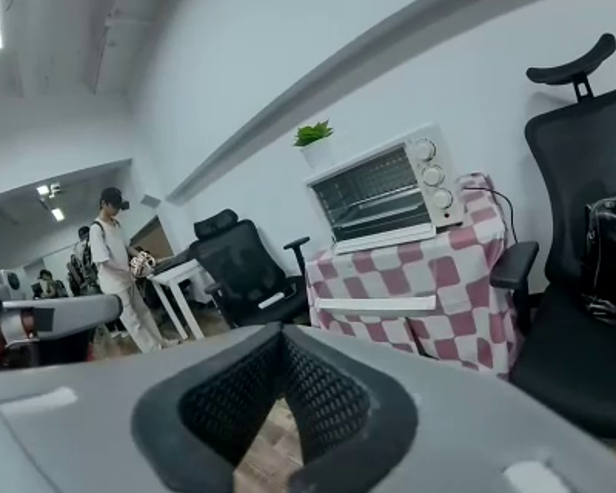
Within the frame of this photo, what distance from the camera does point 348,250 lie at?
730 millimetres

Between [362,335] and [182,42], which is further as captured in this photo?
[182,42]

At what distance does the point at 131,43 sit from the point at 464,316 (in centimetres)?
327.2

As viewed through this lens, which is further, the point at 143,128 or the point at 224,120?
the point at 143,128

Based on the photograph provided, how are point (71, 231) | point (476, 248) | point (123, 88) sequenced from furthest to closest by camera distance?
point (71, 231) > point (123, 88) > point (476, 248)

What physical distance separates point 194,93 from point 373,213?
1.64 meters

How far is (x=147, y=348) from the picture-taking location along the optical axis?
1.77 m

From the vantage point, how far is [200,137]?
156.2cm

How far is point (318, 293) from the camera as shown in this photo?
846mm

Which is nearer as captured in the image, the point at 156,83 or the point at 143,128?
the point at 156,83

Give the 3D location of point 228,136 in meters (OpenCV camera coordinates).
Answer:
(-0.531, -0.741, 1.392)

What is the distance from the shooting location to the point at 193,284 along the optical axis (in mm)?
2713

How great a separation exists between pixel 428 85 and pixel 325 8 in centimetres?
57.9

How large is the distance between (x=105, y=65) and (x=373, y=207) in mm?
3080

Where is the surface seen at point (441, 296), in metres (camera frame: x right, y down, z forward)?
(0.353, 0.138, 0.584)

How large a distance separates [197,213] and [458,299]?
2.43 metres

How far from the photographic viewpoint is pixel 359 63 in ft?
3.00

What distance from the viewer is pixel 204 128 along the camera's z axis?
150.2cm

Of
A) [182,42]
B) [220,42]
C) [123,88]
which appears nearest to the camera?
[220,42]

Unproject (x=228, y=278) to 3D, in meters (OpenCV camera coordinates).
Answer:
(-0.526, 0.219, 1.497)

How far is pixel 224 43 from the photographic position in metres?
1.07

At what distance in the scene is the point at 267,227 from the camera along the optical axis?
5.772ft

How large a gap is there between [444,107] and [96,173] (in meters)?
3.39
